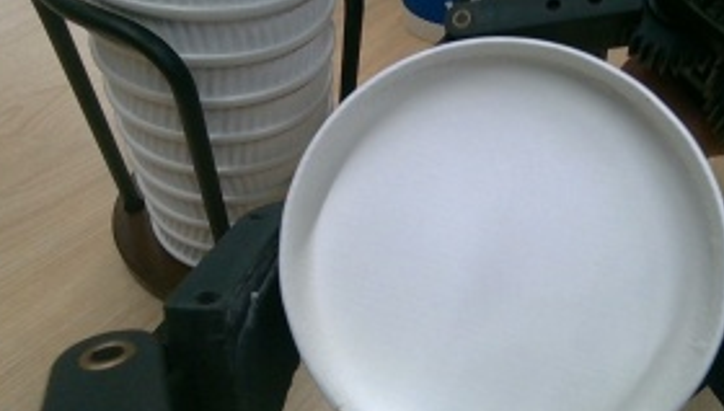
What's the distance between the surface at (580,257) and the surface at (608,257)?
0.4 cm
What's the distance between the surface at (89,213) and the surface at (37,143)?
5.9 cm
What's the distance between the surface at (174,218) and the surface at (73,1)?
8.7 cm
Depth reading at the surface at (205,96)?
17.2 cm
Which sits in front relative to the camera, the surface at (89,213) or the surface at (73,1)?
The surface at (73,1)
Is the surface at (37,143) more remote from the camera than the surface at (580,257)? (Y/N)
Y
which is nearer, the surface at (174,218) or the surface at (608,257)
The surface at (608,257)
